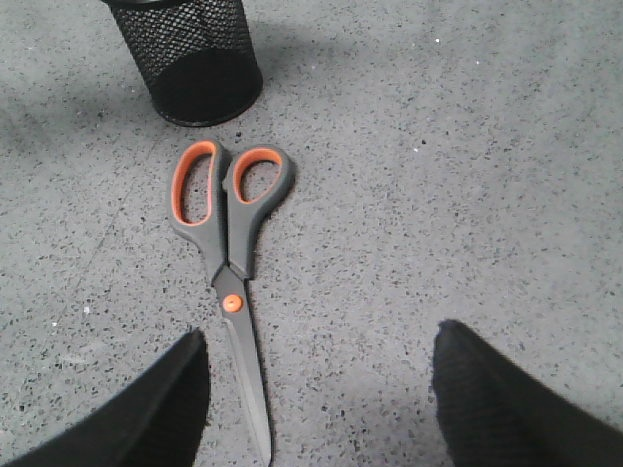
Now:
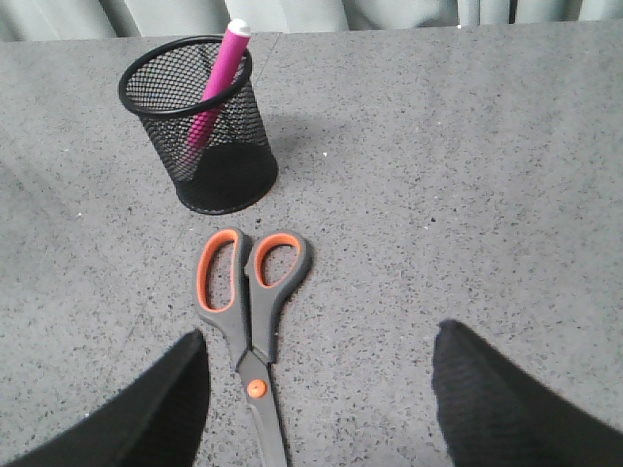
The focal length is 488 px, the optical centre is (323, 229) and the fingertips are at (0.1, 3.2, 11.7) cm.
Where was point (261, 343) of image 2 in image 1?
[238, 259]
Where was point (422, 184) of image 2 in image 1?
[415, 104]
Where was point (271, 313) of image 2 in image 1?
[249, 230]
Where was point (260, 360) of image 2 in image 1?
[237, 276]
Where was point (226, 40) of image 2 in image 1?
out of view
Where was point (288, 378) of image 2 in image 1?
[265, 295]
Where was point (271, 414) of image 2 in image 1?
[247, 329]
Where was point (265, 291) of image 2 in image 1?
[244, 207]
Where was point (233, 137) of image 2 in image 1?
[214, 41]
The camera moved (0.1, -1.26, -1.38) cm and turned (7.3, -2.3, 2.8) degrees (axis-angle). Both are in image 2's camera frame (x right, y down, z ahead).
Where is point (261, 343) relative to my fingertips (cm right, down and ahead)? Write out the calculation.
Match in image 1: (238, 259)
Lens distortion: small
With the camera's turn undone = (238, 259) rotated by (-7.3, 2.3, -2.8) degrees = (260, 326)
Shift in y = 326 − 343 = -17 px
Pixels from centre = 326 − 229 = 97 px
Depth = (focal length × move down − pixels from centre × move ahead) / shift = (488 × (-1.26) − 97 × (-1.38)) / (-17) = (-614.88 − (-133.86)) / (-17) = -481.02 / (-17) = 28.3 cm
Right of the camera = (x − centre x) × depth / focal length = (261 − 323) × 28.3 / 488 = -3.6 cm
Down from the camera = (y − centre y) × depth / focal length = (343 − 229) × 28.3 / 488 = 6.6 cm
From the fingertips = (right, down, depth) − fingertips = (-3.6, 6.6, 28.3) − (0.1, 3.2, 11.7) = (-3.7, 3.4, 16.6) cm
Between the fingers? no
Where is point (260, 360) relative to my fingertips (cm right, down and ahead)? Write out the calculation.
Match in image 1: (237, 276)
Lens distortion: small, but the point shifts too little to triangulate reliably
Depth by eye ≈ 27.8 cm
Right of the camera = (x − centre x) × depth / focal length = (260 − 323) × 27.8 / 488 = -3.6 cm
Down from the camera = (y − centre y) × depth / focal length = (360 − 229) × 27.8 / 488 = 7.5 cm
From the fingertips = (right, down, depth) − fingertips = (-3.6, 7.5, 27.8) − (0.1, 3.2, 11.7) = (-3.7, 4.3, 16.1) cm
Between the fingers? no
